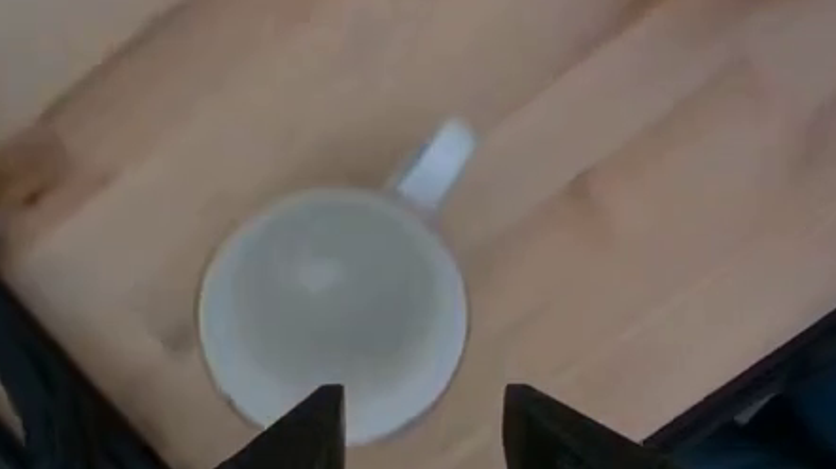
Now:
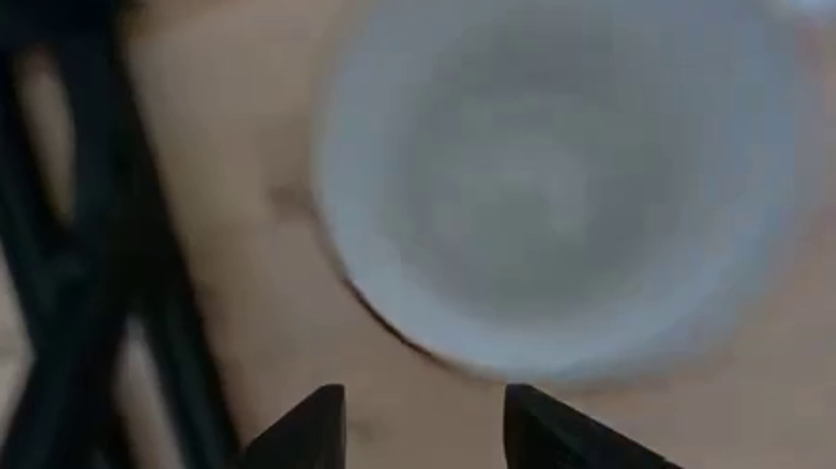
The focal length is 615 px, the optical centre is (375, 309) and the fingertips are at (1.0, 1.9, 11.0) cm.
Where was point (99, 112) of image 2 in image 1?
[6, 334]
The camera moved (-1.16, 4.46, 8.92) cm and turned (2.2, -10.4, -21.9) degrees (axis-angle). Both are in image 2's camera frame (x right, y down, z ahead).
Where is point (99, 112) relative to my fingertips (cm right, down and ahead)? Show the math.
In image 1: (6, 334)
Lens distortion: small
Corrected for the turn = (6, 334) rotated by (-2.2, 10.4, 21.9) degrees = (154, 246)
Shift in y = 246 - 112 = 134 px
Pixels from centre = 246 - 309 = -63 px
Depth = (focal length * move down - pixels from centre * move ahead) / shift = (615 * 4.46 - (-63) * 8.92) / 134 = (2742.9 - (-561.96)) / 134 = 3304.86 / 134 = 24.7 cm
Right of the camera ~ -11.2 cm
Down from the camera ~ -7.9 cm
From the fingertips = (right, down, depth) - fingertips = (-11.2, -7.9, 24.7) - (1.0, 1.9, 11.0) = (-12.2, -9.8, 13.7) cm
Between the fingers? no
